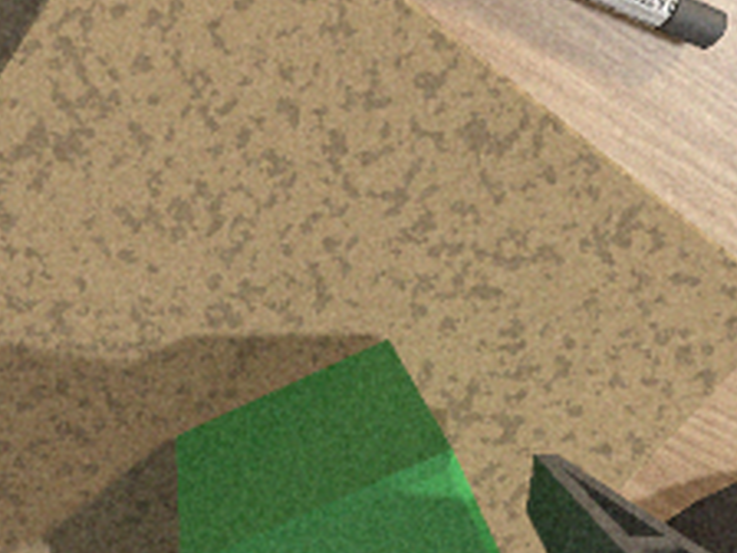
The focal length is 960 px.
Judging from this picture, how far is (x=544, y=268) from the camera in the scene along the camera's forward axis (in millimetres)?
147

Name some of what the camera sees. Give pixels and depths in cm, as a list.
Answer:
- box [199, 274]: 13.6 cm

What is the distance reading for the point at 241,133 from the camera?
13.0 centimetres

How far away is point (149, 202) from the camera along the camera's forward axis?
0.131 m

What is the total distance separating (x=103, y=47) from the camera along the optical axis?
12.2cm

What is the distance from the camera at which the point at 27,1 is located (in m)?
0.185
